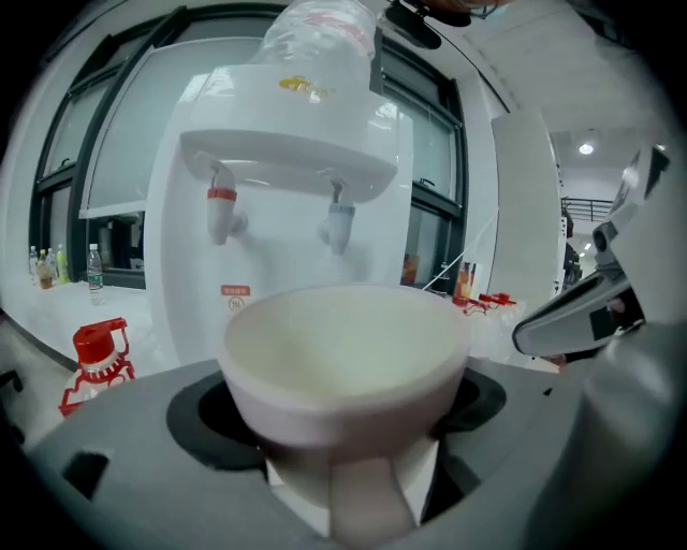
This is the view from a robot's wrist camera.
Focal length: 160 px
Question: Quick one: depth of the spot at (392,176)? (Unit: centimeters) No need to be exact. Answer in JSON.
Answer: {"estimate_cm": 17}

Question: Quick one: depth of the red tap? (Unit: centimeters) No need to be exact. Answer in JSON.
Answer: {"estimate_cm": 11}

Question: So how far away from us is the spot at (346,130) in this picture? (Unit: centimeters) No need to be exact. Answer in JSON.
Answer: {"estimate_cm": 13}

